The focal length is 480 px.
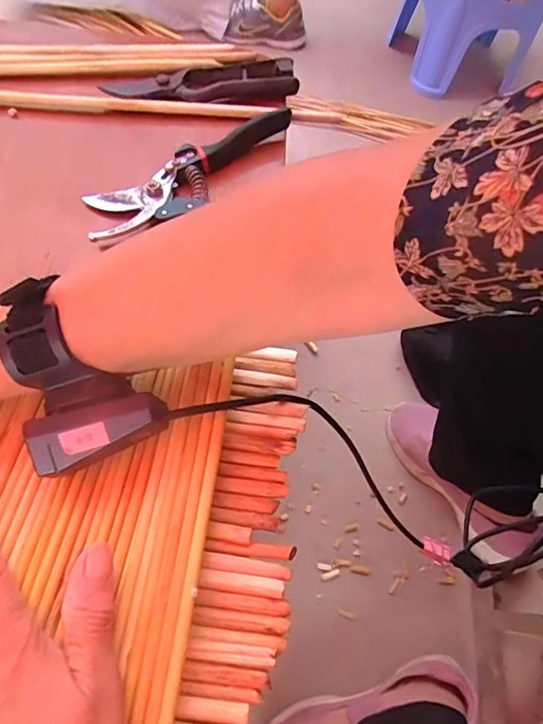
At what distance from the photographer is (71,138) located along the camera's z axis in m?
0.454

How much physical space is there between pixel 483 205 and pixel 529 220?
0.015 m

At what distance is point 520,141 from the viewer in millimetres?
153

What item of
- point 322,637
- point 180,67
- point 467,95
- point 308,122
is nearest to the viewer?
point 180,67

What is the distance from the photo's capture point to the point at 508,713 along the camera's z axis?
551 mm

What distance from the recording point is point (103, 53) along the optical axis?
0.519m

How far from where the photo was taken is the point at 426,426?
2.228ft

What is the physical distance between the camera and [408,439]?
26.89 inches

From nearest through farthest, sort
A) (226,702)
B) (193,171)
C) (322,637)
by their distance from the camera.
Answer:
(226,702), (193,171), (322,637)

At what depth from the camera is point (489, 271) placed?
16.7 cm

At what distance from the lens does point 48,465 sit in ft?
0.822

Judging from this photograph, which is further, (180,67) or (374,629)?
(374,629)

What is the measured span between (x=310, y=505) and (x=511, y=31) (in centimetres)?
122.0

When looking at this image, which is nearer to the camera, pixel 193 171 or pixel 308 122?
pixel 193 171

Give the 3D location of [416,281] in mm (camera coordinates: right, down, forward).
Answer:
(56, -31, 184)

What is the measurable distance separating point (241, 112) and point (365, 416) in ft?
1.520

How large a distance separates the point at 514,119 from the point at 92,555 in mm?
253

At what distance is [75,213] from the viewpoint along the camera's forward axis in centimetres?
41.7

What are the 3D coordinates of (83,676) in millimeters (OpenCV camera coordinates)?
(-78, 131, 198)

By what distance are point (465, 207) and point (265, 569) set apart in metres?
0.210

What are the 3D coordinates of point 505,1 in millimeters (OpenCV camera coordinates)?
(515, -791, 1048)

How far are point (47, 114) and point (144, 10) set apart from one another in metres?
0.961

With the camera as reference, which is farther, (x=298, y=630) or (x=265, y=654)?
(x=298, y=630)
